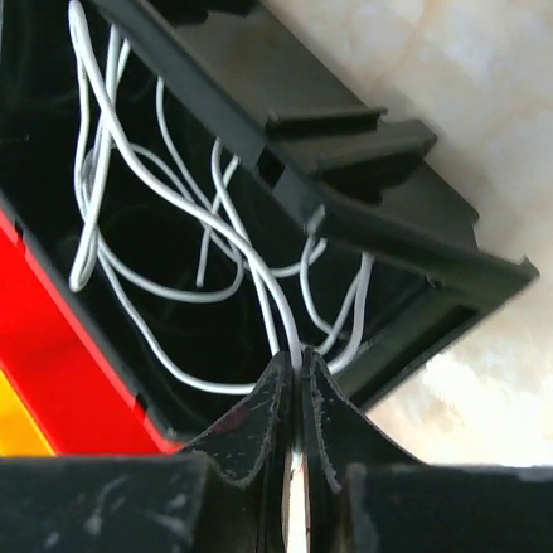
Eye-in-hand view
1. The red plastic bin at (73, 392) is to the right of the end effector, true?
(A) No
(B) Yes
(A)
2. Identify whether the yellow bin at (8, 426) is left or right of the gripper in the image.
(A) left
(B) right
(A)
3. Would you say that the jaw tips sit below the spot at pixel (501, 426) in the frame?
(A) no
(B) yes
(A)
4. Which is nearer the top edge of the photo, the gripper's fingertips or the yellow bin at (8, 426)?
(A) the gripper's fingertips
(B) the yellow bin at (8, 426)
(A)
